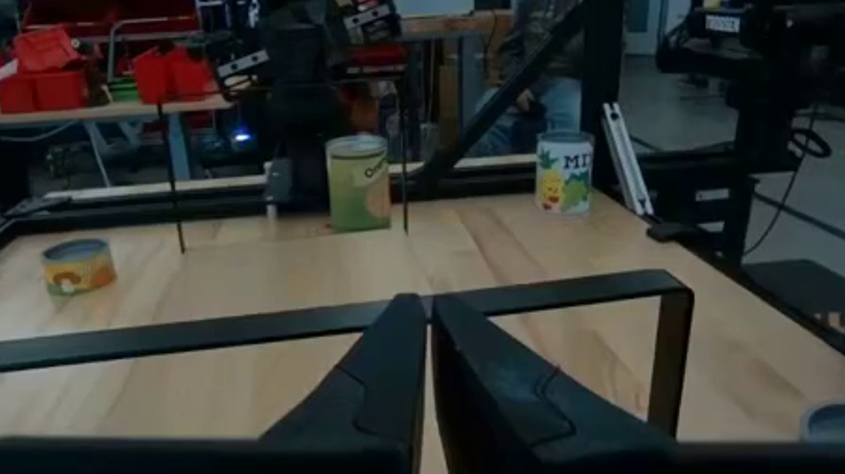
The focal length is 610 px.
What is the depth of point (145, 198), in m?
0.818
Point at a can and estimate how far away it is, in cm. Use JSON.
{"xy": [360, 170], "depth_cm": 65.1}
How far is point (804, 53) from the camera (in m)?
0.723
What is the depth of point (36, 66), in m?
2.167
